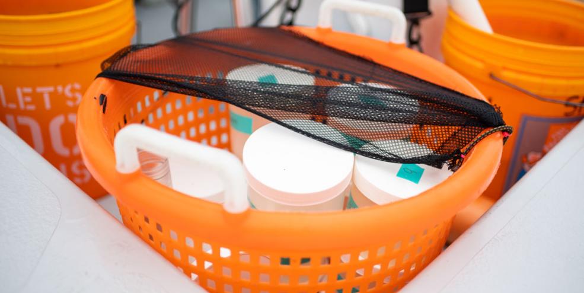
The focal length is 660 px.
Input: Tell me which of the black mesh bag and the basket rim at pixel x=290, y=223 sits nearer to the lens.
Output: the basket rim
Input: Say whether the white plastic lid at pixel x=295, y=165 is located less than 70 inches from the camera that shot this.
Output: yes
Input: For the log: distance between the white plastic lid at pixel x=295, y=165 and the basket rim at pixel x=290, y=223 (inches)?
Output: 7 inches
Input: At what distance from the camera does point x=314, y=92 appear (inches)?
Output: 35 inches
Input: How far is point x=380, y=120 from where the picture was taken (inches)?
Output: 34 inches
